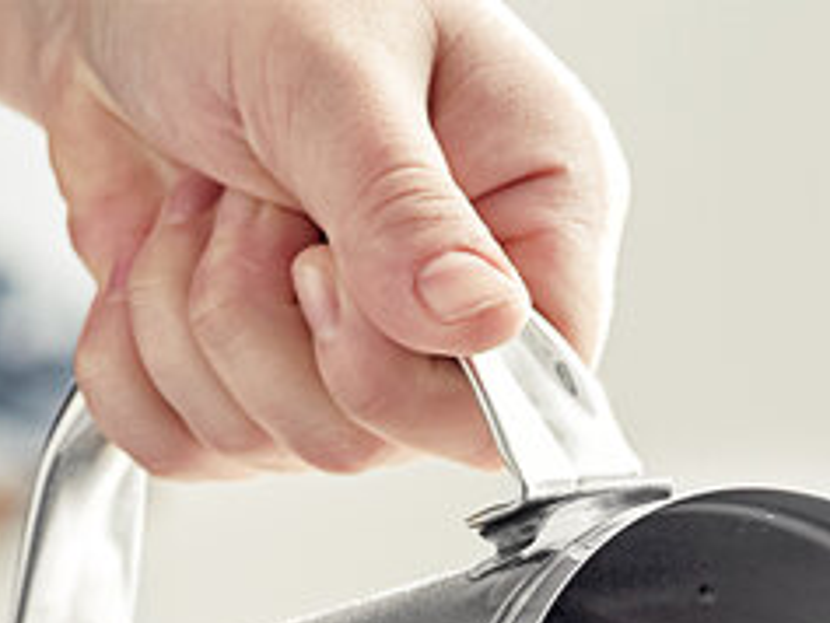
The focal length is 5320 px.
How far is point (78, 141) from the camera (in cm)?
91.4
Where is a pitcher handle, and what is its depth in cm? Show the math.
Position in the image: (110, 495)
Edge pixels: (19, 572), (607, 397)
Apparent size = √((607 - 19)² + (572 - 397)²) = 613 px
Real size ≈ 8.8 cm
Distance from the camera = focal length × real size / apparent size = 5320 × 8.8 / 613 = 76.4 cm
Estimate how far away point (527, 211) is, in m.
0.791
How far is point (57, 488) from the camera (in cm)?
78.2
